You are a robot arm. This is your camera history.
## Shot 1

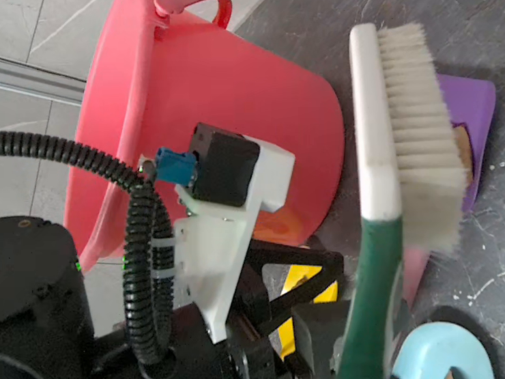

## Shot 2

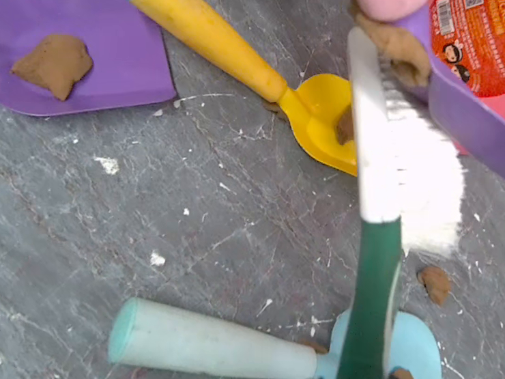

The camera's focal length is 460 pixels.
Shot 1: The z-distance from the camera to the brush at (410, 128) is 4.7 inches.
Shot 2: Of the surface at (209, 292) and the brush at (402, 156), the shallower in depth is the brush at (402, 156).
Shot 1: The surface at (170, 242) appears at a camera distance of 8.7 inches.
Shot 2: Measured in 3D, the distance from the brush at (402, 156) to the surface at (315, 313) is 7.3 inches.
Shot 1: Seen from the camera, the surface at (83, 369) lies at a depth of 8.1 inches.
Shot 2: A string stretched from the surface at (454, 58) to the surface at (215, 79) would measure 6.1 inches.
